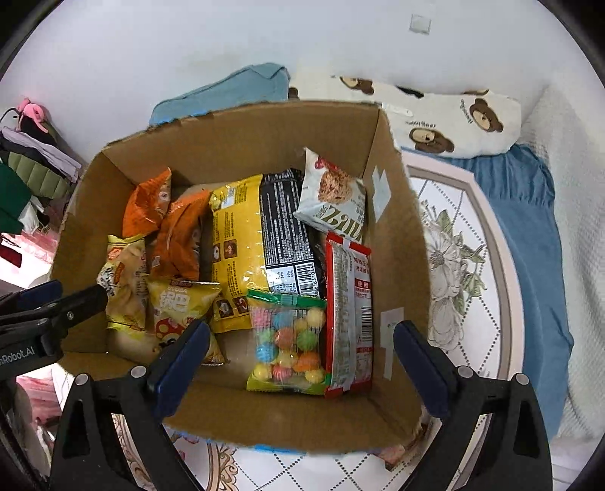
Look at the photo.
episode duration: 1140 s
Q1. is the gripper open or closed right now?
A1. open

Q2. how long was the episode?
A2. The episode lasted 1140 s.

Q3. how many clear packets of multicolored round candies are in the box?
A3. one

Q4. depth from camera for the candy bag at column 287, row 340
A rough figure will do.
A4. 8 inches

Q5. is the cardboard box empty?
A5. no

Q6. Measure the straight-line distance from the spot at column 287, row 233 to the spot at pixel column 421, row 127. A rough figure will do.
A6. 35 inches

